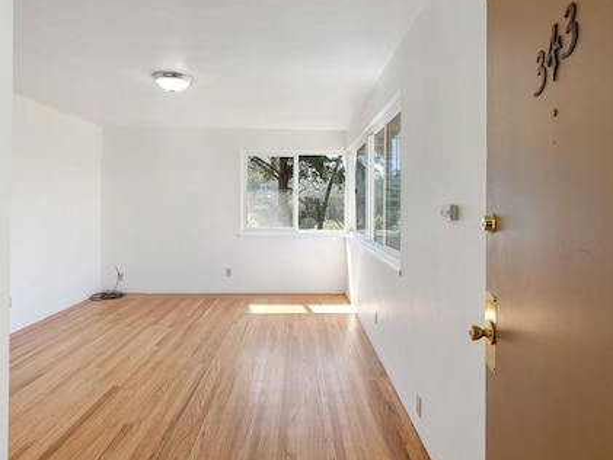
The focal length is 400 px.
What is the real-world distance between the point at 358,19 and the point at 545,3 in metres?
1.71

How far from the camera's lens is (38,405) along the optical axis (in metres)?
2.64

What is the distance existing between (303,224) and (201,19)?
3.85m

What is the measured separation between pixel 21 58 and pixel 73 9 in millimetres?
1141

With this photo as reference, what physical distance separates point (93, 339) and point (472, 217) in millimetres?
3738

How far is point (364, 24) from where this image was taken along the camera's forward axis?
7.41 feet

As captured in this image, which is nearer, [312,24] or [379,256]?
[312,24]

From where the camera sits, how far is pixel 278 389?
111 inches

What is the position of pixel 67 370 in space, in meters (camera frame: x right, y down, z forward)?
(-1.84, 1.07, 3.19)

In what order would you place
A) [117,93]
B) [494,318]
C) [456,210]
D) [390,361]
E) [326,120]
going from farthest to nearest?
1. [326,120]
2. [117,93]
3. [390,361]
4. [456,210]
5. [494,318]

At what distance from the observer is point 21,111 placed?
13.2ft

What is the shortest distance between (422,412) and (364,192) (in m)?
2.70

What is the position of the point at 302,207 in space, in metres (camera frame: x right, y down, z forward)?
(-0.05, -0.35, 5.84)

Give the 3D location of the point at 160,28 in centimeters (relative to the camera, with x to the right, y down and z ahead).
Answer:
(-88, -122, 233)

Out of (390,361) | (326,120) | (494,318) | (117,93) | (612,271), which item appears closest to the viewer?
(612,271)

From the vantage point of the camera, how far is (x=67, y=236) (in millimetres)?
4995

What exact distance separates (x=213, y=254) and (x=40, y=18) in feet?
12.9

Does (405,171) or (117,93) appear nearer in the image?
(405,171)

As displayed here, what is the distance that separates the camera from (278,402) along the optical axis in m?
2.64

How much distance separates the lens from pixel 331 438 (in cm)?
223

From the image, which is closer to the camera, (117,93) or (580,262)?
(580,262)

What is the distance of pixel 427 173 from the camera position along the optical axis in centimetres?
204

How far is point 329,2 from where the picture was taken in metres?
2.00
